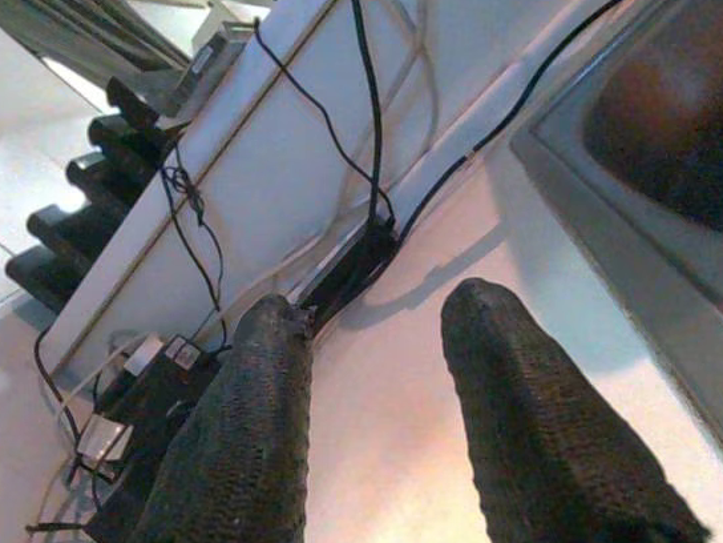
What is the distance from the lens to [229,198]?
0.573 m

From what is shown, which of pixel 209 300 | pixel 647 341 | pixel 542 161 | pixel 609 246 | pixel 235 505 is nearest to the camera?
pixel 235 505

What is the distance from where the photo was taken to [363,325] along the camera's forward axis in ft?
1.458

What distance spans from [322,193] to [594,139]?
274 millimetres

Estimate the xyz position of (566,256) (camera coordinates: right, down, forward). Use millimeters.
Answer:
(99, -7, 261)

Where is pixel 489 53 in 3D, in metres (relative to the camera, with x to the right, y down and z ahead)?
(0.119, -0.203, 0.502)

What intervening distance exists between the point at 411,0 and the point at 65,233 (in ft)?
1.661

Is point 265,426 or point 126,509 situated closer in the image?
point 265,426

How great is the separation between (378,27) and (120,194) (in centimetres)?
38.2

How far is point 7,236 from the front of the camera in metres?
0.834

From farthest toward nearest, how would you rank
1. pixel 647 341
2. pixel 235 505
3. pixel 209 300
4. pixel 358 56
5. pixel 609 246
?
pixel 209 300 > pixel 358 56 > pixel 609 246 > pixel 647 341 > pixel 235 505

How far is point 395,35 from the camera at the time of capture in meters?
0.494

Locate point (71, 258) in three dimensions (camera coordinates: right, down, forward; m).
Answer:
(-0.375, -0.016, 0.671)

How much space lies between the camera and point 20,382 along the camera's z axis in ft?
2.222

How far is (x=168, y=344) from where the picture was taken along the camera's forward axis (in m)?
0.604

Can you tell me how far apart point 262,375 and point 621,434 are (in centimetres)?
4.6

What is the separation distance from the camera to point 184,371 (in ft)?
1.932

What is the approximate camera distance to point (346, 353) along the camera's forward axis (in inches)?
16.93

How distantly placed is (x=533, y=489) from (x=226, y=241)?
56.1 cm

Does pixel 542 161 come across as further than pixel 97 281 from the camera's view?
No

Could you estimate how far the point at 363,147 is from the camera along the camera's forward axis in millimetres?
534

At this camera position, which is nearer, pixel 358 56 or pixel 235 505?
pixel 235 505

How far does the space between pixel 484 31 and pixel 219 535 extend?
20.48 inches
